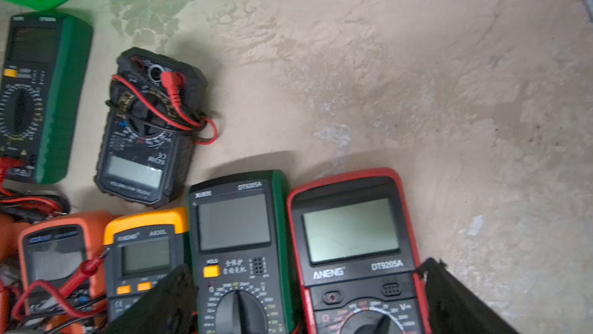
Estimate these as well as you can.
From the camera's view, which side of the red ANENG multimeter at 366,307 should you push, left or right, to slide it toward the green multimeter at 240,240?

Right.

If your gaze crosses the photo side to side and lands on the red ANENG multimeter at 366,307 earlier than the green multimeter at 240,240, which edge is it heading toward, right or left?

Left.

